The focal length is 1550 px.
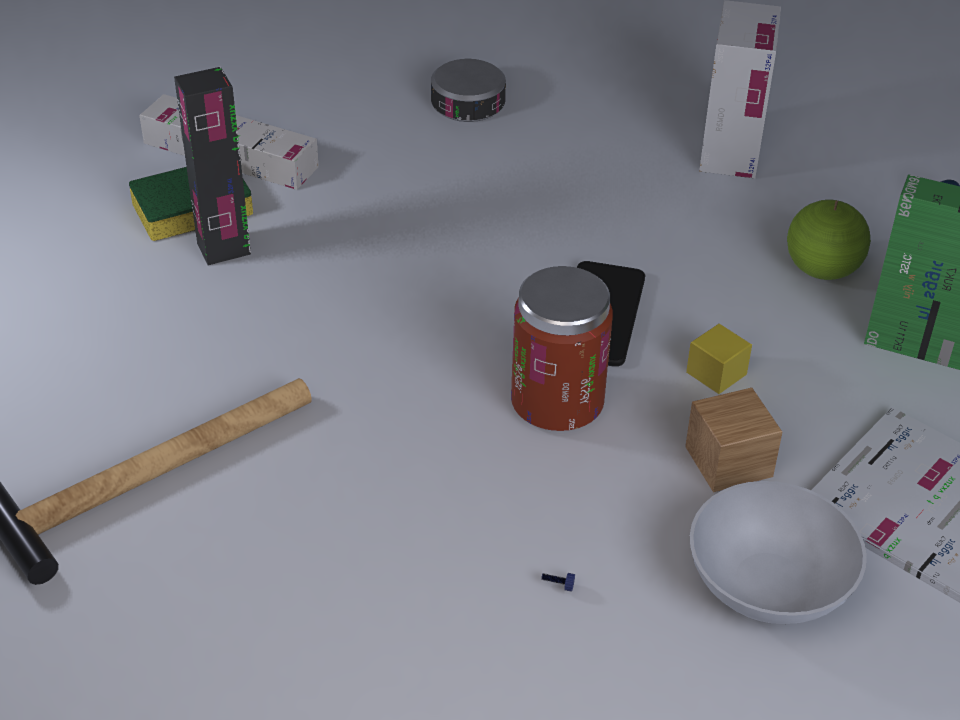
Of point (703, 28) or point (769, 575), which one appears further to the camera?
point (703, 28)

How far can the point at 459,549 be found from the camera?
1286 millimetres

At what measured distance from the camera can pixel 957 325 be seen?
4.673 feet

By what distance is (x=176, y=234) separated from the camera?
1.59 metres

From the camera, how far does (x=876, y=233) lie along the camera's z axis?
160.8 cm

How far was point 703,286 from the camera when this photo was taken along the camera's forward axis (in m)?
1.54

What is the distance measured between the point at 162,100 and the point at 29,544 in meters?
0.63

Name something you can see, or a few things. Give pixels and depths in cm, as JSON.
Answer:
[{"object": "block", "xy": [718, 358], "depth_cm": 140.4}, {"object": "box", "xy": [257, 144], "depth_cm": 164.3}]

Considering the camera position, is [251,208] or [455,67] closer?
[251,208]

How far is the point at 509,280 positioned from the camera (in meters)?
1.54

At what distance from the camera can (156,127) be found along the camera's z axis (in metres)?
1.68

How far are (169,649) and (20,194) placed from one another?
63.5cm

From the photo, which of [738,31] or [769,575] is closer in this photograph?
[769,575]

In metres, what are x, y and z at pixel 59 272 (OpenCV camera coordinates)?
(-0.419, -0.087, 1.543)

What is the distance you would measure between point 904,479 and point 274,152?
72.8cm

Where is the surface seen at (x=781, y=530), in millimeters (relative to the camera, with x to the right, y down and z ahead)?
(251, 142, 1290)

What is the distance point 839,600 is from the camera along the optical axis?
1194mm

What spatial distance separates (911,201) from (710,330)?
212mm
